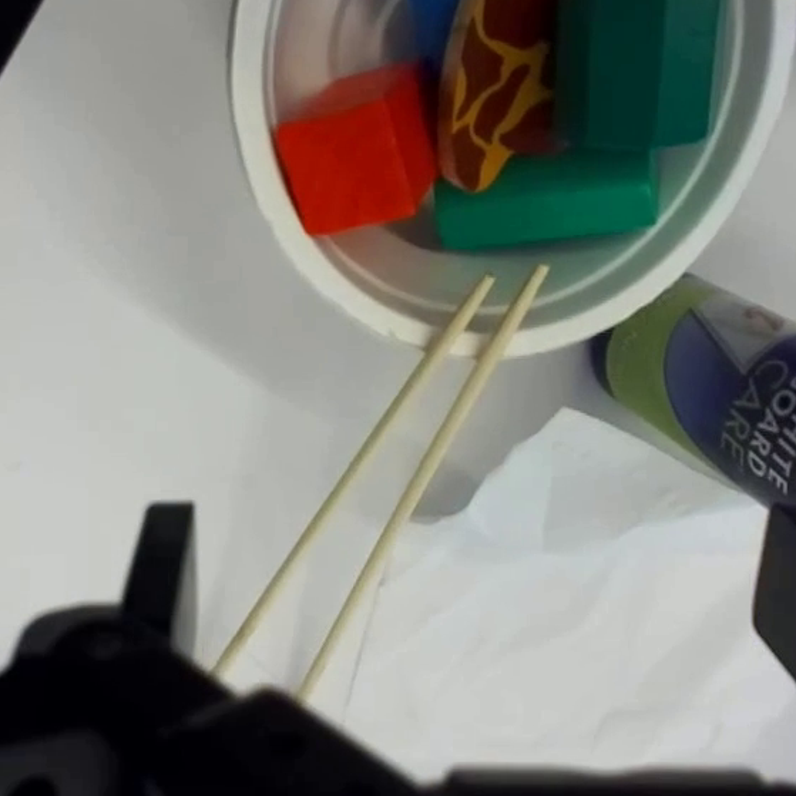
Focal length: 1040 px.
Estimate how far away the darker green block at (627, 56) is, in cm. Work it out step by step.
Actual span ≈ 3.8 cm
Edge pixels: (557, 54), (716, 59)
Span in pixels = sqrt((716 - 557)^2 + (59 - 54)^2) = 159 px
Depth = focal length * actual span / span in pixels = 1040 * 3.8 / 159 = 24.9 cm
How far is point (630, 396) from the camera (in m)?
0.356
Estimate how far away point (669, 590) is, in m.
0.424
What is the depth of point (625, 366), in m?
0.352
